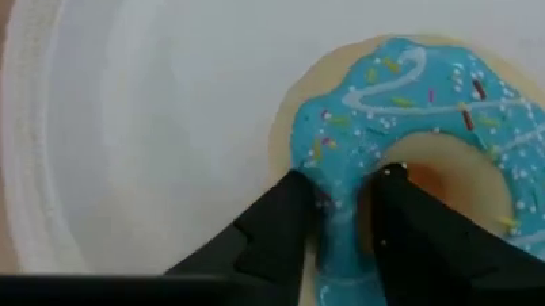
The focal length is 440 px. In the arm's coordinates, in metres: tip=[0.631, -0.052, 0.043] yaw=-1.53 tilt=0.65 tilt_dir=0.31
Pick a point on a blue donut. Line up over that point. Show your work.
Blue donut: at (416, 88)
Where the gripper would land: (342, 188)
Gap right in the image ≈ 0.019 m
Gap up in the image ≈ 0.022 m
Image right, in the arm's axes = (cos(yaw), sin(yaw)) = (cos(-1.53), sin(-1.53)) = (0.041, -0.999)
Image up, in the arm's axes = (-sin(yaw), cos(yaw)) = (0.999, 0.041)
Move = gap right × image right + gap up × image up = 0.019 × (0.041, -0.999) + 0.022 × (0.999, 0.041) = (0.023, -0.018) m
Goal = tip + move = (0.631, -0.052) + (0.023, -0.018) = (0.654, -0.070) m
Length of the move = √(0.023² + (-0.018)²) = 0.029 m
Lined up already (within 0.02 m)? 0.029 ≥ 0.02, so no
